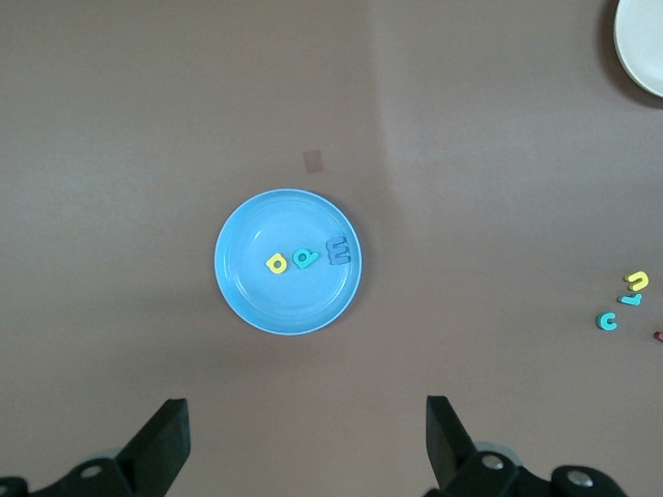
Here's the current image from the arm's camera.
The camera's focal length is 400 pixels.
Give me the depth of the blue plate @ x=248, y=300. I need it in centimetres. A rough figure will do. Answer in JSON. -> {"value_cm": 56}
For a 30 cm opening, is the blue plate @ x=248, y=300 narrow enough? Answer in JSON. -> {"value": true}
